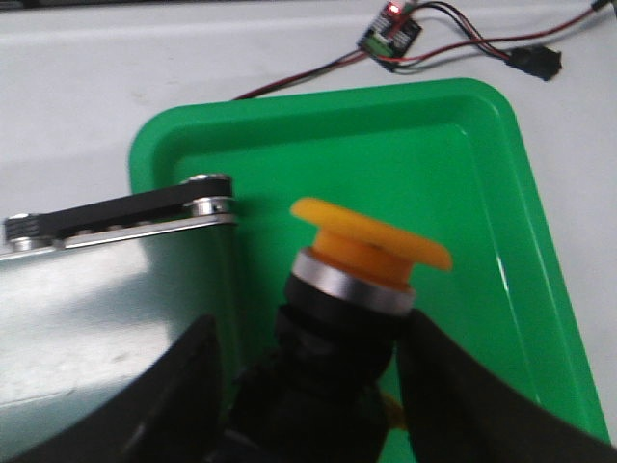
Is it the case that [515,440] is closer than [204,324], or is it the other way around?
[515,440]

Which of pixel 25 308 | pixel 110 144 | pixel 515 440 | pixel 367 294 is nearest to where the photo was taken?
pixel 515 440

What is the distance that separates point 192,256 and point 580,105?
324 mm

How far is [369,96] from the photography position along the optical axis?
1.029 feet

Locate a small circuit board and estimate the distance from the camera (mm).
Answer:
(388, 25), 352 mm

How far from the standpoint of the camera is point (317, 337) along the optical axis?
99 millimetres

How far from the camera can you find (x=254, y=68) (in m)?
0.336

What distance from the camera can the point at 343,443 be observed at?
0.096 meters

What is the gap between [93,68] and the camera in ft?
1.037

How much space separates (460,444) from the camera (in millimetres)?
76

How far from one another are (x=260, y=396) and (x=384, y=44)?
0.305 meters

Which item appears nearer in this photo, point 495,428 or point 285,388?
point 495,428

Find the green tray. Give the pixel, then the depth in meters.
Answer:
[481, 164], 0.340 meters

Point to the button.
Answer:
(357, 280)

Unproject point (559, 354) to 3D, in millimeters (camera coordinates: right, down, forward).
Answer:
(153, 81, 289)

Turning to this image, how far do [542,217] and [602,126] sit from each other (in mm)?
128

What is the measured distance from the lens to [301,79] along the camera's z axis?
34.0 centimetres

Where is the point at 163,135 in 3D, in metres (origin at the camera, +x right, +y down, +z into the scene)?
(-0.084, -0.050, 0.283)

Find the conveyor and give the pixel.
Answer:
(124,217)

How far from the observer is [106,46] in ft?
1.057
